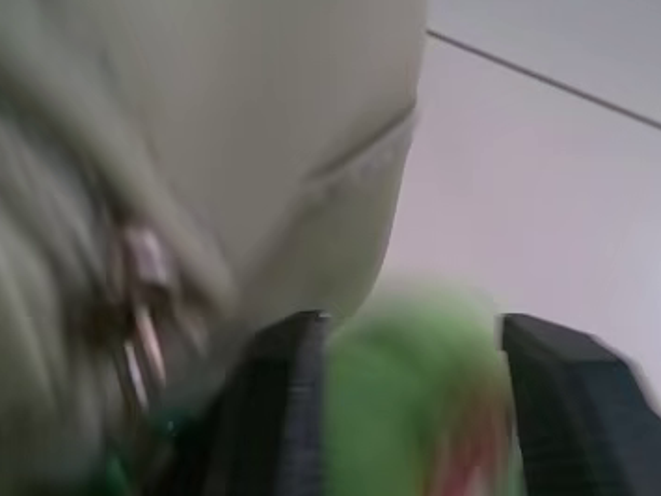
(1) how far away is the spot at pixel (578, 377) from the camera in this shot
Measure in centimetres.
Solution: The depth is 7.6 cm.
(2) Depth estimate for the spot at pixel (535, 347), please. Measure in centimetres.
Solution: That's 8.3 cm.
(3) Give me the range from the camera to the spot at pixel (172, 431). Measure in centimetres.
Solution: Roughly 7.2 cm.
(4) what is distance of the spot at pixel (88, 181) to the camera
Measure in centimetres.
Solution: Depth: 7.0 cm.
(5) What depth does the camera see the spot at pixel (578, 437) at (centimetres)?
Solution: Around 6.9 cm.
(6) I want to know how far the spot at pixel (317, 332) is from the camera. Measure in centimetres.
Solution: 7.7 cm.
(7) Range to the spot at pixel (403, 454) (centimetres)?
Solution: 8.8 cm or so.
